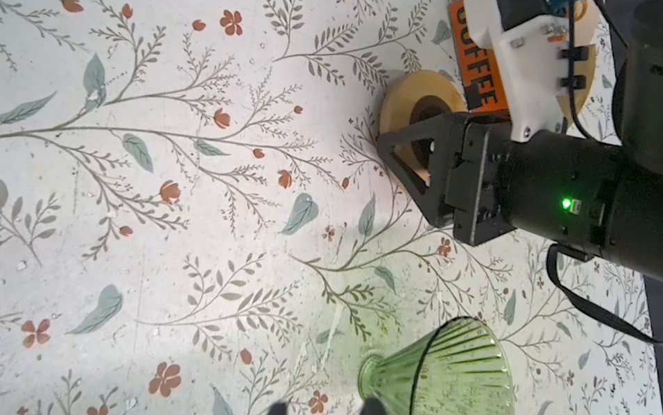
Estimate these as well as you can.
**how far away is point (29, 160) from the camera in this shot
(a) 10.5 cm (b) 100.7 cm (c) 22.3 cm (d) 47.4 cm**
c

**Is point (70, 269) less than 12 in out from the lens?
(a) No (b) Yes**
b

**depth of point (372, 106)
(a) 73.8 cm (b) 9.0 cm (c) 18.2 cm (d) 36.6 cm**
d

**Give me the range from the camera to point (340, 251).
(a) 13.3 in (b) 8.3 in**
a

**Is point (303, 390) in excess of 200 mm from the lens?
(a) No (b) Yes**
b

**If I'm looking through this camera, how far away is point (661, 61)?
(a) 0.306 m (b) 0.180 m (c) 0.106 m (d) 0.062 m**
b

